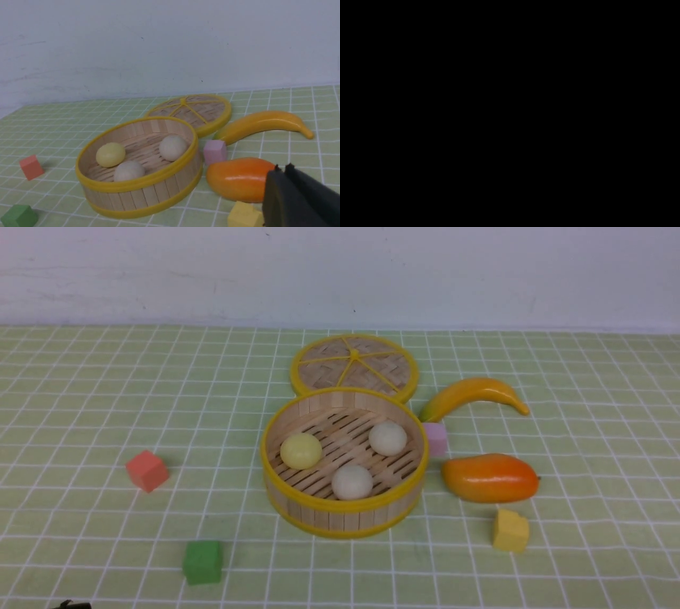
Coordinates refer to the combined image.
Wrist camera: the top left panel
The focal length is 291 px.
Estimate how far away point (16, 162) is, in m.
0.744
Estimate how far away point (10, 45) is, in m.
1.005
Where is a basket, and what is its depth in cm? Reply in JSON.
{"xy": [137, 187], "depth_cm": 43.9}
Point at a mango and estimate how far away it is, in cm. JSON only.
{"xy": [236, 178], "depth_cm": 42.6}
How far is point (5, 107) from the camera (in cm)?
120.2
